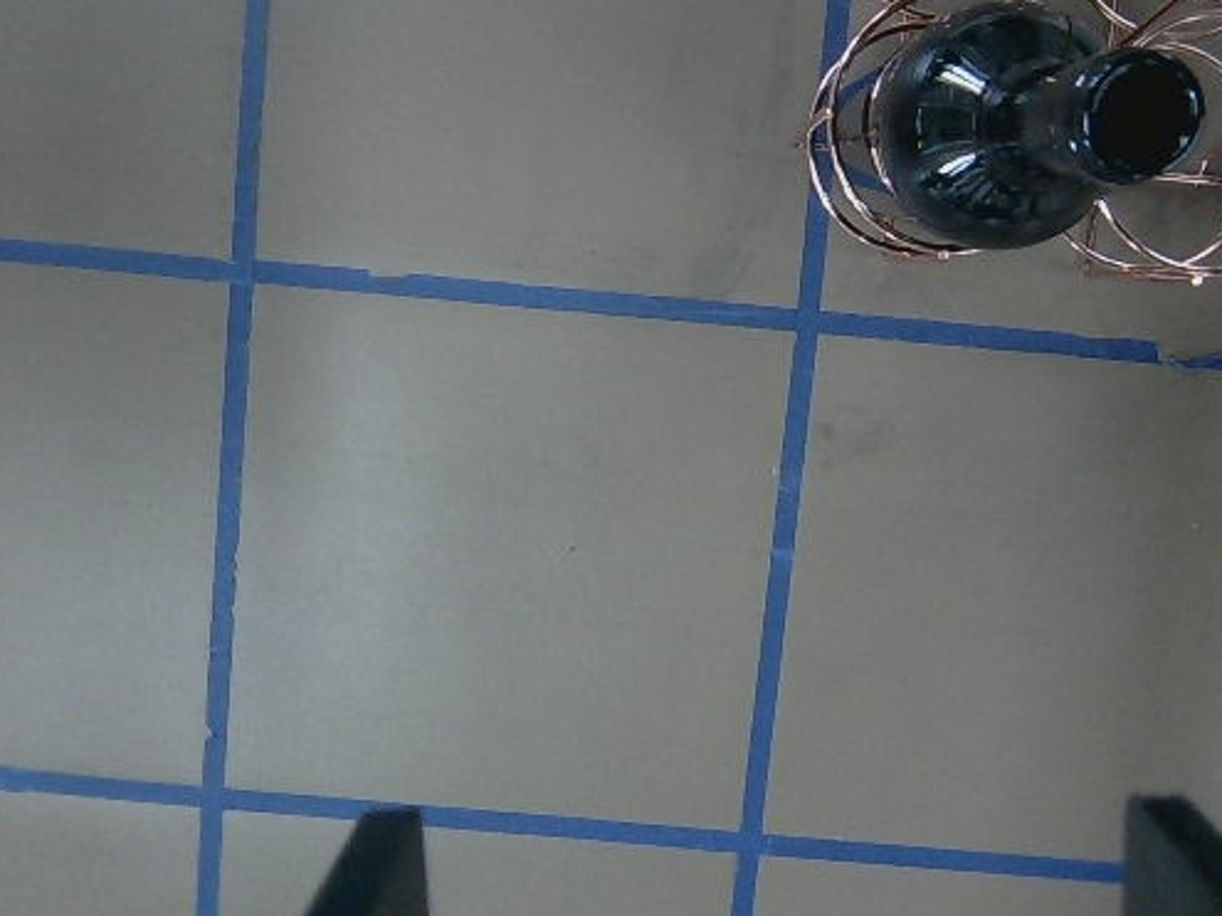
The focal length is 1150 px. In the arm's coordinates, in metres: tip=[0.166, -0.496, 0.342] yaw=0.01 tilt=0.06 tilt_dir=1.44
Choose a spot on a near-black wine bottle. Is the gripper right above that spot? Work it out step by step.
Near-black wine bottle: pixel (1003, 109)
Where the gripper would land: (705, 496)
Offset right in the image ≈ 0.074 m
Offset up in the image ≈ 0.124 m
Image right, in the arm's axes = (cos(yaw), sin(yaw)) = (cos(0.01), sin(0.01)) = (1.000, 0.010)
Image up, in the arm's axes = (-sin(yaw), cos(yaw)) = (-0.010, 1.000)
Move = offset right × image right + offset up × image up = 0.074 × (1.000, 0.010) + 0.124 × (-0.010, 1.000) = (0.073, 0.125) m
New position = tip + move = (0.166, -0.496) + (0.073, 0.125) = (0.239, -0.371) m
Length of the move = √(0.073² + 0.125²) = 0.145 m
Lined up (within 0.02 m)? 0.145 ≥ 0.02, so no
